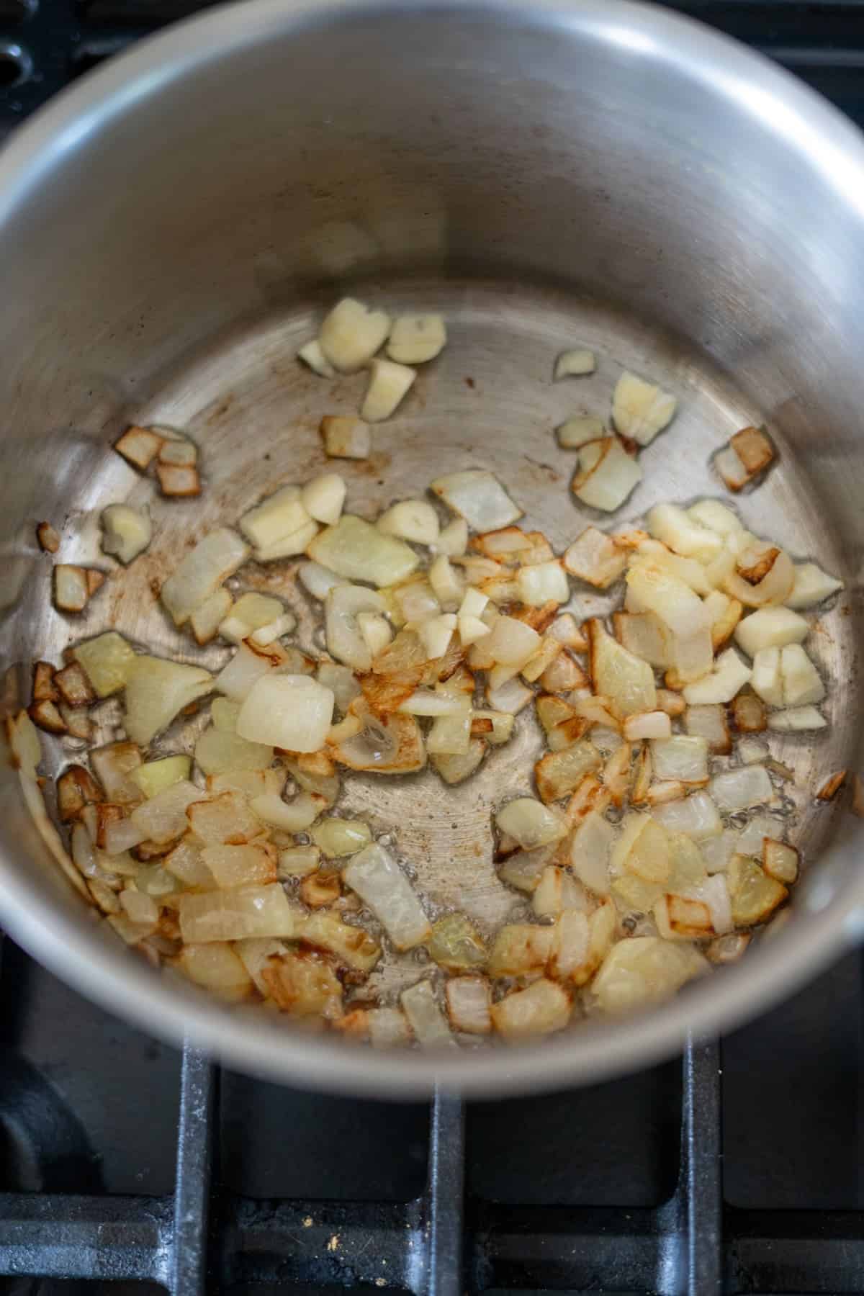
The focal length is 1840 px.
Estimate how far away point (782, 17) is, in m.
0.38
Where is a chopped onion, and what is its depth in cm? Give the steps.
Location: (236, 914)
Opposite edges: (178, 916), (293, 911)
Apparent size = sqrt((293 - 178)^2 + (916 - 911)^2) = 115 px
Actual size: about 2.2 cm
Depth = focal length * actual size / apparent size = 1840 * 2.2 / 115 = 35.2 cm
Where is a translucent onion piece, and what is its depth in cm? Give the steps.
Location: (387, 896)
Opposite edges: (359, 853), (420, 944)
Apparent size = sqrt((420 - 359)^2 + (944 - 853)^2) = 110 px
Actual size: about 2.2 cm
Depth = focal length * actual size / apparent size = 1840 * 2.2 / 110 = 36.8 cm
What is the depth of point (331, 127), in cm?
37.4
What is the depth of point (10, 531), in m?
0.38
